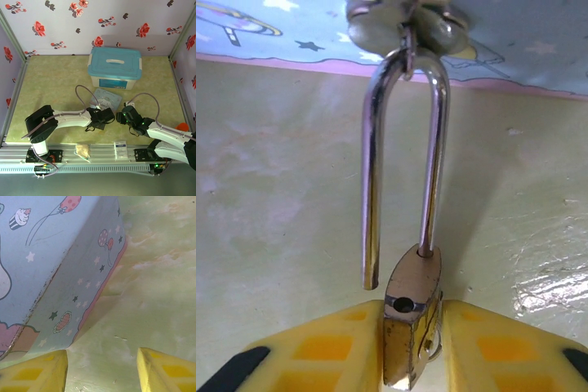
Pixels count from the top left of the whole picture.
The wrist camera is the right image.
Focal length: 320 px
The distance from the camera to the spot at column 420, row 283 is 0.09 m.
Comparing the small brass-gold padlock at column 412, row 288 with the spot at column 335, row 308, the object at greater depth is the spot at column 335, row 308.
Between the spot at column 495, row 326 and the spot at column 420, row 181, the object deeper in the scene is the spot at column 420, row 181.
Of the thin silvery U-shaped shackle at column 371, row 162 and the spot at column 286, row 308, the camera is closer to the thin silvery U-shaped shackle at column 371, row 162.
